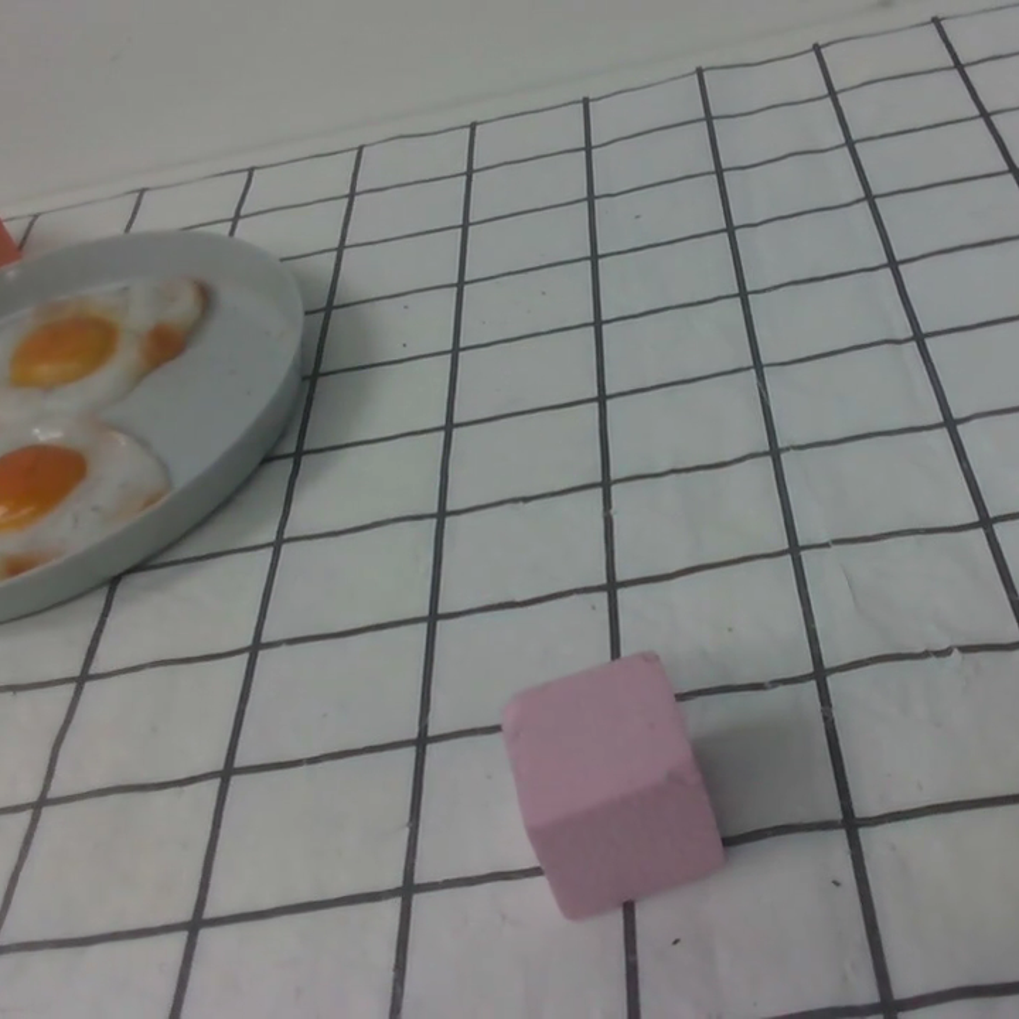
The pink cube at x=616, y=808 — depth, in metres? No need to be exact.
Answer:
About 0.24 metres from the camera.
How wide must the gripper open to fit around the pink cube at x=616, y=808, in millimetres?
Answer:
Looks like 34 millimetres.
